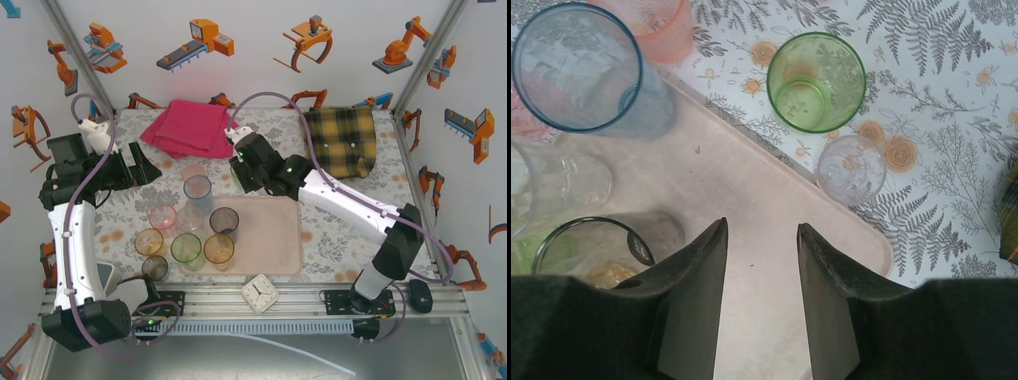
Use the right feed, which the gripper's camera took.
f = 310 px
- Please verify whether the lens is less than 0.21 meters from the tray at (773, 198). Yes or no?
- No
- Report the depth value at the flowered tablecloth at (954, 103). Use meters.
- 0.352 meters
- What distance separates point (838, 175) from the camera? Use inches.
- 13.7 inches
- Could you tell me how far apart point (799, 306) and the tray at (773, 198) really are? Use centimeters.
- 12.7 centimeters
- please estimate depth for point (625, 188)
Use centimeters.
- 34.1 centimeters
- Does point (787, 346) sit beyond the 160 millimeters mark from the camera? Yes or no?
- Yes
